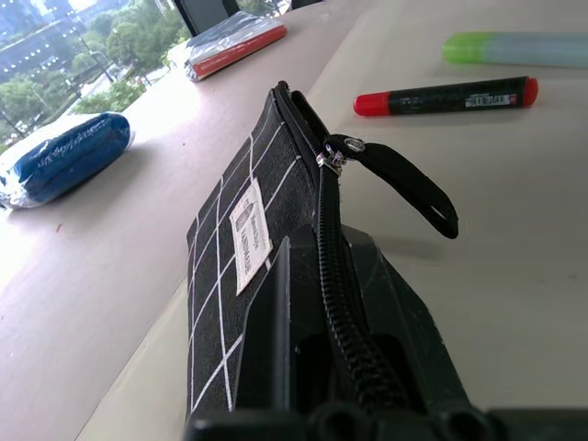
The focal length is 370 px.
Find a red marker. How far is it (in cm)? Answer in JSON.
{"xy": [509, 92], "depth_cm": 21.5}
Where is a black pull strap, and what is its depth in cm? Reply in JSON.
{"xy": [387, 163], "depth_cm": 11.6}
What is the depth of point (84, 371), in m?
0.211
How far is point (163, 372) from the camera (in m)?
0.190
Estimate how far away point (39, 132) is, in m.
0.435
